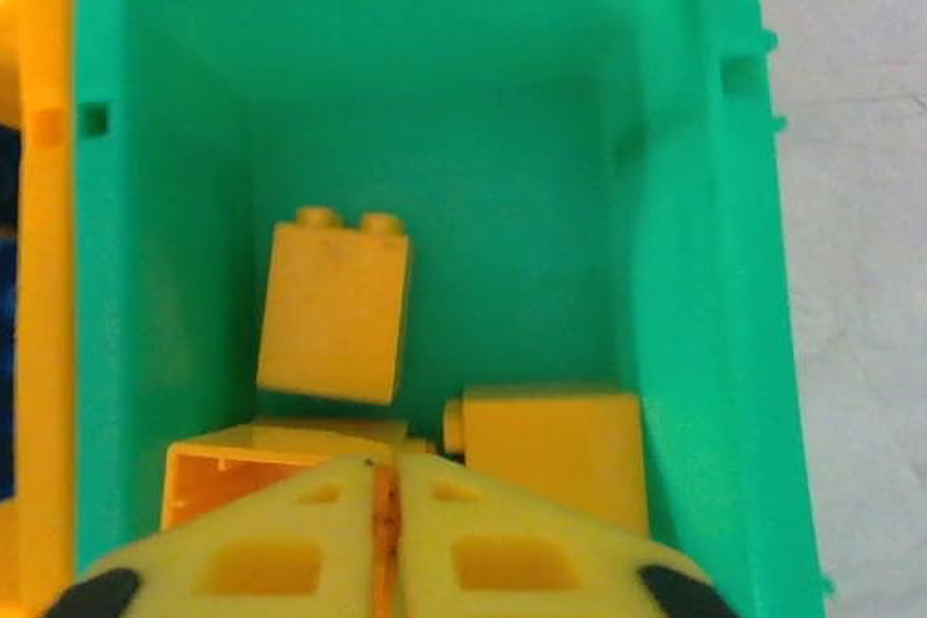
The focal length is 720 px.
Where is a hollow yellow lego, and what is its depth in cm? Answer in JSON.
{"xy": [337, 287], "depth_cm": 16.4}
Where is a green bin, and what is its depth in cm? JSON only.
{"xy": [527, 77], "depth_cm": 19.2}
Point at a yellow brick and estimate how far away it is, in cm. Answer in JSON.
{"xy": [569, 447], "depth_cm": 15.6}
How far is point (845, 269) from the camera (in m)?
0.183
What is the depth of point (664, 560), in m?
0.064
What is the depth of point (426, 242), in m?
0.197
